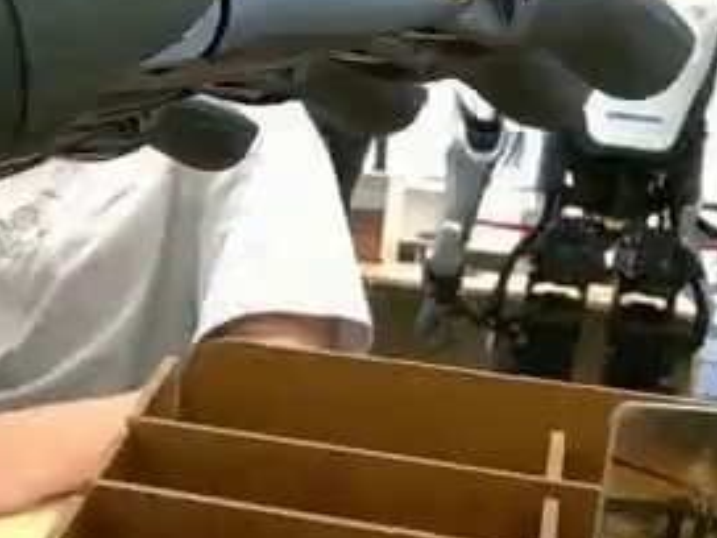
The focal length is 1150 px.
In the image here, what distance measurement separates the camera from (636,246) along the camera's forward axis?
6.990 ft

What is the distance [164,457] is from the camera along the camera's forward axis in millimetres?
250

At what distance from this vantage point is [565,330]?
85.95 inches

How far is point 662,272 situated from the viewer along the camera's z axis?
2.126 metres

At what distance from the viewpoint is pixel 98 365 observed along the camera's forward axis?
30.25 inches

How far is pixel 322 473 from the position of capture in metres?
0.244

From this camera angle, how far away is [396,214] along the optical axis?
262.5 centimetres

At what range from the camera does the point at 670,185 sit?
6.757 feet
